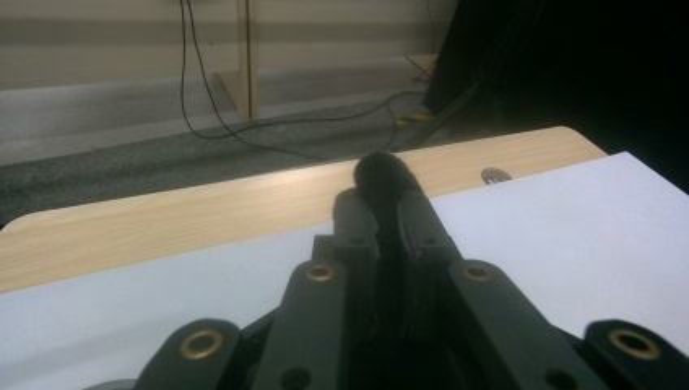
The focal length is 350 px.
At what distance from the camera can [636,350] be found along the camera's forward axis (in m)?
0.056

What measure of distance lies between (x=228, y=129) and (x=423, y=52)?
3.305ft

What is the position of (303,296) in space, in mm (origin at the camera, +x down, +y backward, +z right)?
(19, -65, -7)

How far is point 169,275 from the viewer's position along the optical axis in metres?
0.286

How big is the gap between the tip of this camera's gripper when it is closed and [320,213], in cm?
27.9

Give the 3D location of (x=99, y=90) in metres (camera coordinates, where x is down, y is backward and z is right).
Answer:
(-0.449, -1.510, -1.054)

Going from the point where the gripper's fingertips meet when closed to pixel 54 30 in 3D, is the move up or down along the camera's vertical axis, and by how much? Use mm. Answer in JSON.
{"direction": "up", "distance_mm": 473}

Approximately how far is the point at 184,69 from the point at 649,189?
1.298 meters

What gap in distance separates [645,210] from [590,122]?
92.3 cm

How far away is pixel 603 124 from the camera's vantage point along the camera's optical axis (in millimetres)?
1177

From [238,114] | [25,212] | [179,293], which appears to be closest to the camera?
[179,293]

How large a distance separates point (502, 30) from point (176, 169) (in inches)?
51.36

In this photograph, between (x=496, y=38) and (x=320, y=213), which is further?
(x=496, y=38)

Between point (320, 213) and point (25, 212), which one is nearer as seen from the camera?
point (320, 213)

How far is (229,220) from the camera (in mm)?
362

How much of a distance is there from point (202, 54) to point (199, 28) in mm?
91

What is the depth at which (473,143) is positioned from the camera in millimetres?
536

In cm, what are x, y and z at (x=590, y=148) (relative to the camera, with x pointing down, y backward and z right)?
(-7.5, -57.7, 40.8)

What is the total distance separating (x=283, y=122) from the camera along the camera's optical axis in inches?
61.92

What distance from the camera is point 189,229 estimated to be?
34.5 cm

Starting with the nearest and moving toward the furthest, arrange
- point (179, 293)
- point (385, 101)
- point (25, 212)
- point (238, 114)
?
point (179, 293), point (25, 212), point (238, 114), point (385, 101)

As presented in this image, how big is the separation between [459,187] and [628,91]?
1027mm

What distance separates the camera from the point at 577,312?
328mm

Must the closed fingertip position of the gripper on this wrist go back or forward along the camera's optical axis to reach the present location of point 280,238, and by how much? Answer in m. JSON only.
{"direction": "forward", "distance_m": 0.218}

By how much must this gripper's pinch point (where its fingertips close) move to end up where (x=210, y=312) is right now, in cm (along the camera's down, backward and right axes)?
(8.5, -15.8, -11.3)

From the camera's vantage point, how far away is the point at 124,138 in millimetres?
1330

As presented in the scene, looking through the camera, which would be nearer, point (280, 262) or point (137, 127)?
point (280, 262)
